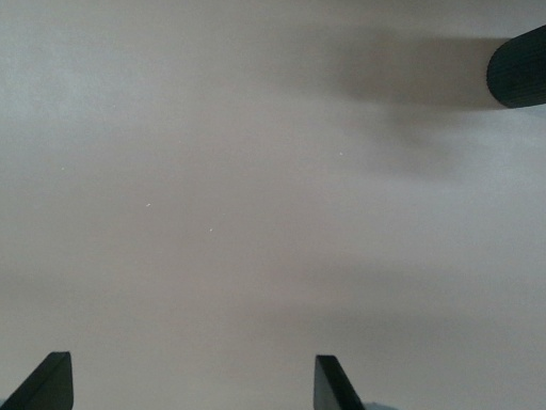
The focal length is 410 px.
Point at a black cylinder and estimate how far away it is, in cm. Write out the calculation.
Position in the image: (526, 66)
Endpoints: (525, 34), (525, 106)
Apparent span = 106 − 34 = 72 px
True span ≈ 8.9 cm
Depth = focal length × true span ÷ apparent span = 410 × 8.9 ÷ 72 = 50.7 cm
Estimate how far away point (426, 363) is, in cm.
63.6
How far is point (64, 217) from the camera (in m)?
0.594
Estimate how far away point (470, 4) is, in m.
0.562
